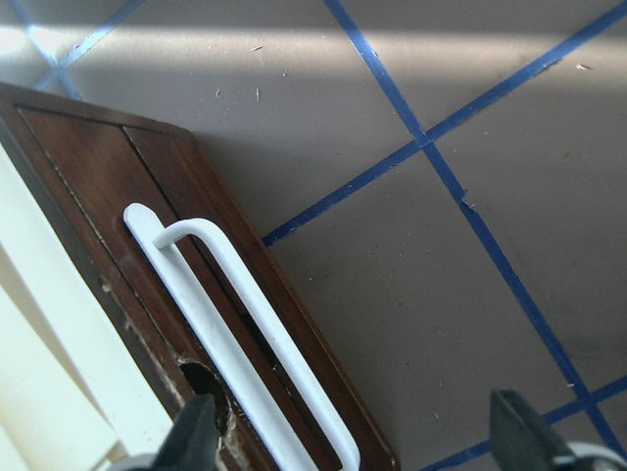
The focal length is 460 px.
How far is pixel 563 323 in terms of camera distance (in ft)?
1.158

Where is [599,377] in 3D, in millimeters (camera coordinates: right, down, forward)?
(221, 109, 352)

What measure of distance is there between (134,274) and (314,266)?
0.640 feet

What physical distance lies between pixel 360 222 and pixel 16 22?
36.8 cm

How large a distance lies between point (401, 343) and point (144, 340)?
242 mm

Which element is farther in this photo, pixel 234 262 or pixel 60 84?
pixel 60 84

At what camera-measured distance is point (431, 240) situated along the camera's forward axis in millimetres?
366

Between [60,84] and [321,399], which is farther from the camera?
[60,84]

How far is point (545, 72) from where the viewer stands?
1.102 feet

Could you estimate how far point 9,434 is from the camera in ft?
0.444

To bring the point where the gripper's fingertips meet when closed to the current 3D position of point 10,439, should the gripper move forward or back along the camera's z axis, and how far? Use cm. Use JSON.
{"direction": "back", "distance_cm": 2.6}

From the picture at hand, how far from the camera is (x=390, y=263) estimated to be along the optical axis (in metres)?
0.375

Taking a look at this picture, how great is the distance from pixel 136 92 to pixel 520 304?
37.0cm

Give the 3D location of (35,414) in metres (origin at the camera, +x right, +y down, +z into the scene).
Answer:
(-0.089, 0.056, 0.144)

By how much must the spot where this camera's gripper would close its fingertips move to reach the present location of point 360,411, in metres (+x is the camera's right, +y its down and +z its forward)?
(0.025, 0.086, 0.215)

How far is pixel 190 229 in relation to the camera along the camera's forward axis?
22.8cm

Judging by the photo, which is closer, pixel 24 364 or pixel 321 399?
pixel 24 364

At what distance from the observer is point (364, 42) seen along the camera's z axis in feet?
1.176

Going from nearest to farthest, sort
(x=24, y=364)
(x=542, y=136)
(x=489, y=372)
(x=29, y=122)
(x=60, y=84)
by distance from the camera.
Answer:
(x=24, y=364)
(x=29, y=122)
(x=542, y=136)
(x=489, y=372)
(x=60, y=84)

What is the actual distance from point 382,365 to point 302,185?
0.545 feet

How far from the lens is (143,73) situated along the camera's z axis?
399 mm

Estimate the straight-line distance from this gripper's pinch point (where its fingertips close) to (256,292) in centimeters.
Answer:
8.8

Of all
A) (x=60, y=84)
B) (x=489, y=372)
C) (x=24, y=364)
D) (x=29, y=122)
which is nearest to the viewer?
(x=24, y=364)

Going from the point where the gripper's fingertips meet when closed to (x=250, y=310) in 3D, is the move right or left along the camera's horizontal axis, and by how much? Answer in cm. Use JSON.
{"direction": "left", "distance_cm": 4.5}

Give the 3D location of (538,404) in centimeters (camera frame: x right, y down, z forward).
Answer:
(17.9, 13.4, 36.4)

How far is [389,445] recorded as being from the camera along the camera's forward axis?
0.391m

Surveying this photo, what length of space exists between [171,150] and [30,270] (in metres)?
0.178
